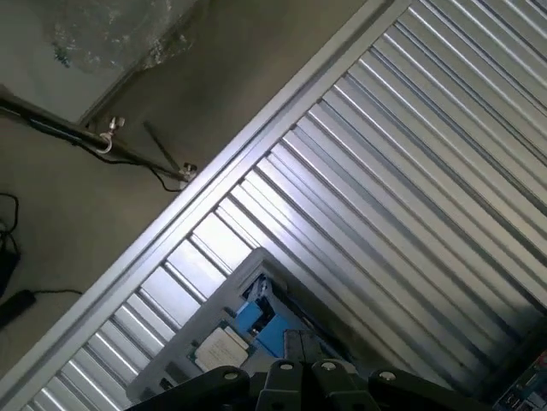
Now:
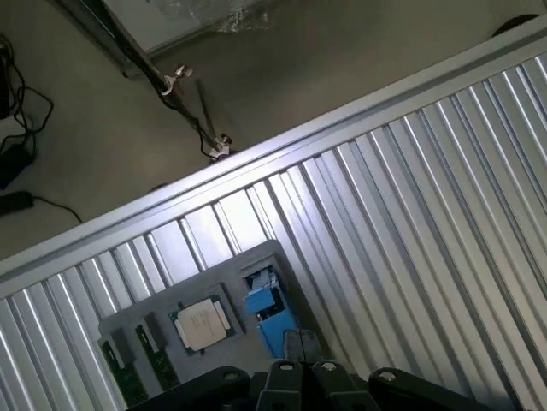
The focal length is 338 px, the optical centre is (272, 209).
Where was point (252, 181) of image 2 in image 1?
[217, 200]
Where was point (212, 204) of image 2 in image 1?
[188, 237]
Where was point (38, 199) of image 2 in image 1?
[39, 292]
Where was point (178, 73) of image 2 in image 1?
[112, 126]
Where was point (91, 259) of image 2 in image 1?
[95, 334]
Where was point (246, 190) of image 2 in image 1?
[215, 212]
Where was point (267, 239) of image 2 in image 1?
[252, 249]
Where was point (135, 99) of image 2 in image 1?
[93, 163]
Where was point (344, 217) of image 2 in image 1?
[315, 201]
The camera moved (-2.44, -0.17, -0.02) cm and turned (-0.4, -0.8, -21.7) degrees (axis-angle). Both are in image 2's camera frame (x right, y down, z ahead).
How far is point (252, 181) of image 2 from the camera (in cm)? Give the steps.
Match in image 1: (217, 200)
Lens distortion: small
With the camera's turn undone = (217, 200) rotated by (0.4, 0.8, 21.7) degrees = (229, 179)
Parallax in x = 229 - 252 = -23 px
Pixels from centre = 229 - 272 = -43 px
Depth = (focal length * move right - pixels from centre * move ahead) / parallax = (338 * (-2.44) - (-43) * (-0.02)) / (-23) = (-824.72 - 0.86) / (-23) = -825.58 / (-23) = 35.9 cm
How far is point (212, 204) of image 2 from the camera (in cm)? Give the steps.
Match in image 1: (188, 237)
Lens distortion: small
With the camera's turn undone = (188, 237) rotated by (0.4, 0.8, 21.7) degrees = (189, 203)
Parallax in x = 189 - 212 = -23 px
Pixels from centre = 189 - 272 = -83 px
Depth = (focal length * move right - pixels from centre * move ahead) / parallax = (338 * (-2.44) - (-83) * (-0.02)) / (-23) = (-824.72 - 1.66) / (-23) = -826.38 / (-23) = 35.9 cm
